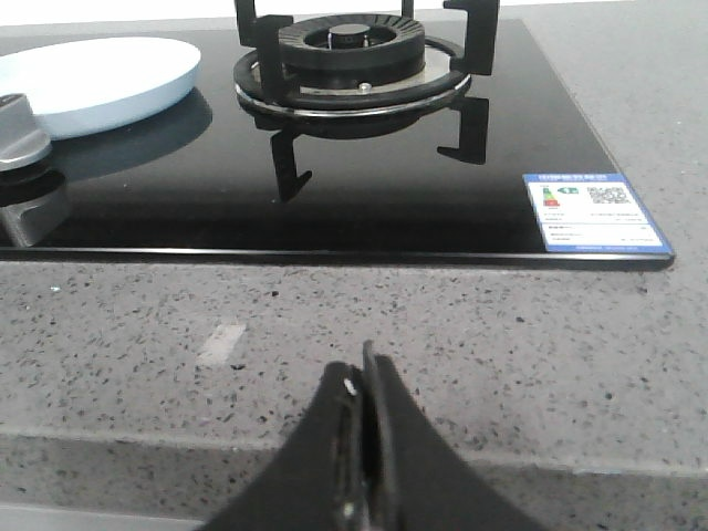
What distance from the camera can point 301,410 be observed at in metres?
0.163

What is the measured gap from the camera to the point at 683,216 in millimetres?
237

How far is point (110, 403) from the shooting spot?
171 millimetres

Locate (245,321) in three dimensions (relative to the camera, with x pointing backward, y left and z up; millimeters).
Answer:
(-198, 41, -25)

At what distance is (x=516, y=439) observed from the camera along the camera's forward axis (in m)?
0.150

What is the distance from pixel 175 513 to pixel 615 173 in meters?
0.231

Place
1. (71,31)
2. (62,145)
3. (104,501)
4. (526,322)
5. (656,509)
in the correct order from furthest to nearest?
(71,31)
(62,145)
(526,322)
(104,501)
(656,509)

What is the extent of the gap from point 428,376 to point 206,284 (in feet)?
0.326

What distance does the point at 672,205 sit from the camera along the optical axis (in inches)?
9.67

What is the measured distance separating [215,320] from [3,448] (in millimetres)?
73

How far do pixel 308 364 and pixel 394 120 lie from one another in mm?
202

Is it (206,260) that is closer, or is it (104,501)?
(104,501)

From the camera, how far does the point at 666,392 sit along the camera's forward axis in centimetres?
16.0

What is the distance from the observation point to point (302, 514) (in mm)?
64

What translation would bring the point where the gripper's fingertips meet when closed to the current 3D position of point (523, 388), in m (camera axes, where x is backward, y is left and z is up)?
(-0.047, -0.049, -0.009)

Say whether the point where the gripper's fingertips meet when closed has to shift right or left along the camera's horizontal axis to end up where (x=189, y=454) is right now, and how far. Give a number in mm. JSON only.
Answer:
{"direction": "left", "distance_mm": 49}

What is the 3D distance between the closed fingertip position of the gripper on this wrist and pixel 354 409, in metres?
0.026

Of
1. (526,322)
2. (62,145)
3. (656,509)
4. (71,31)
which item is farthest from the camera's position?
(71,31)

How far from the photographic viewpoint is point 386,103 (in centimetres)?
34.0

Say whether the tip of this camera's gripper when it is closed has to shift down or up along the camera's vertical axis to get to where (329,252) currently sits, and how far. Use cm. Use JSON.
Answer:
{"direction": "up", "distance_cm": 3.2}

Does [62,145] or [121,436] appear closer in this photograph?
[121,436]

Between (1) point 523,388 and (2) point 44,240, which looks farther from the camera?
(2) point 44,240

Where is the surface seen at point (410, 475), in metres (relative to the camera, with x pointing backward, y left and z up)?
(-0.072, -0.007, -0.029)

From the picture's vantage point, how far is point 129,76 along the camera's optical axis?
1.417 feet

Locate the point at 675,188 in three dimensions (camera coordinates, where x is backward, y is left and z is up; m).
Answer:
(-0.257, -0.149, 0.031)

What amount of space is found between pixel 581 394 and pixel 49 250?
219 millimetres

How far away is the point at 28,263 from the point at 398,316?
16.5 cm
